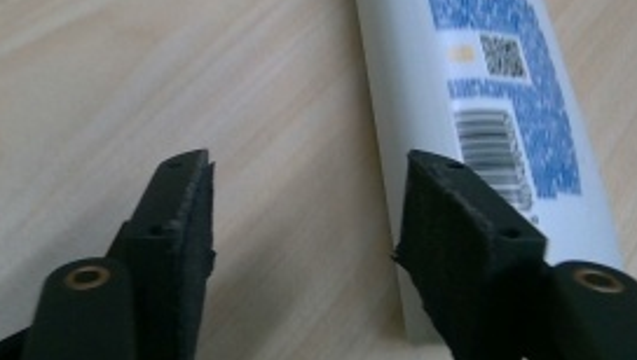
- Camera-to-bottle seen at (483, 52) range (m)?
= 0.137
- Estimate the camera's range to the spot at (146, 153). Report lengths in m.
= 0.145
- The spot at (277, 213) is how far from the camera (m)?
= 0.149
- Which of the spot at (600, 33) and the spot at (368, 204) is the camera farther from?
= spot at (600, 33)
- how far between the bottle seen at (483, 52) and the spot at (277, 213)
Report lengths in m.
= 0.071
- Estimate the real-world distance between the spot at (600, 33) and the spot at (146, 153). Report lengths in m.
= 0.174
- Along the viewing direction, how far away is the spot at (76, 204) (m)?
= 0.135
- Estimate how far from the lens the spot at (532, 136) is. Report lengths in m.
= 0.131
